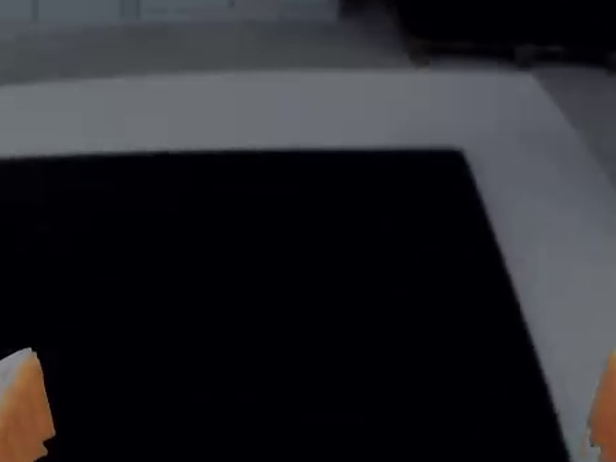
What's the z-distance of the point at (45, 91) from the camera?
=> approx. 105.6 cm
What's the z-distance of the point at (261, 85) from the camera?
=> approx. 105.6 cm
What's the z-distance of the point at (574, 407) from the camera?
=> approx. 54.3 cm
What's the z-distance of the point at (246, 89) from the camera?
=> approx. 104.3 cm
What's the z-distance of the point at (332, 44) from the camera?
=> approx. 324.8 cm
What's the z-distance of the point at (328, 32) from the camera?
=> approx. 339.0 cm
